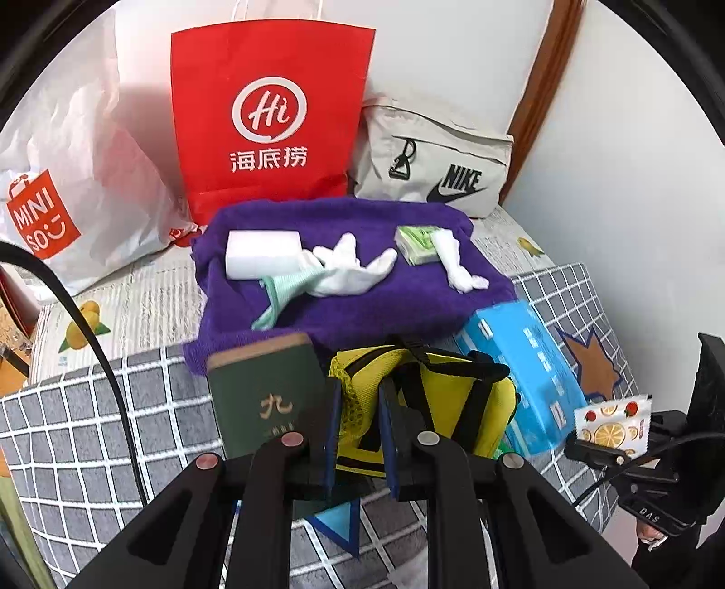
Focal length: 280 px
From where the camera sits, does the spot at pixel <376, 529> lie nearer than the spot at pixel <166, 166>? yes
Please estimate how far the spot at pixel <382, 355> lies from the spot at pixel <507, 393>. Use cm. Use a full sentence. The distance of the spot at pixel <382, 355> from the spot at pixel <507, 393> is about 7.0 cm.
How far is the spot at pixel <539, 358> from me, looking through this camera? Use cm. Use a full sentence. Relative to the camera, the spot at pixel <539, 358> sits at a depth of 22.7 cm.
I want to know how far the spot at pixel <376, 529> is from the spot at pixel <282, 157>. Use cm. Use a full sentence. The Euclidean distance from the spot at pixel <376, 529> to the spot at pixel <282, 157> measures 39.6 cm.
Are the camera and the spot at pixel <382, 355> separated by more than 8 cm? yes
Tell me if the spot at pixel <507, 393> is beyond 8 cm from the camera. yes
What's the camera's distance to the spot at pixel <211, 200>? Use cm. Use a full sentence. The depth of the spot at pixel <211, 200> is 30.6 cm.
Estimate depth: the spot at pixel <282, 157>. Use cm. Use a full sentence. The range from the camera to the spot at pixel <282, 157> is 29.4 cm.
